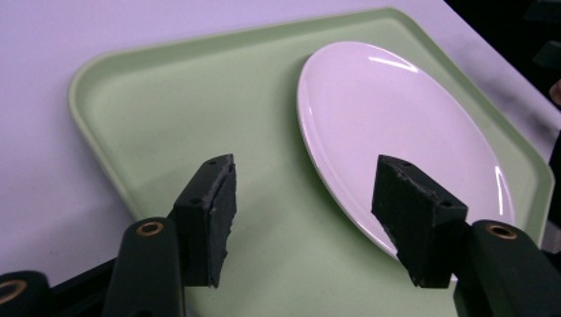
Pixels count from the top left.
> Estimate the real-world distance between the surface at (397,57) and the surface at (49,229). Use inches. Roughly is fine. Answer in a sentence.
The surface at (397,57) and the surface at (49,229) are 12 inches apart.
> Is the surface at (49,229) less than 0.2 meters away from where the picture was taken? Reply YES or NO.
YES.
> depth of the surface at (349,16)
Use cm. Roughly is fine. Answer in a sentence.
In this image, the depth of the surface at (349,16) is roughly 30 centimeters.
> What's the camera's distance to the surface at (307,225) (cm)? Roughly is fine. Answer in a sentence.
In this image, the depth of the surface at (307,225) is roughly 17 centimeters.
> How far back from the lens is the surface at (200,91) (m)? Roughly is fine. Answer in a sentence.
From where the picture was taken, the surface at (200,91) is about 0.18 meters away.
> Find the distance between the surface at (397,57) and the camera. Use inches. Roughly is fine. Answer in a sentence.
From where the picture was taken, the surface at (397,57) is about 11 inches away.
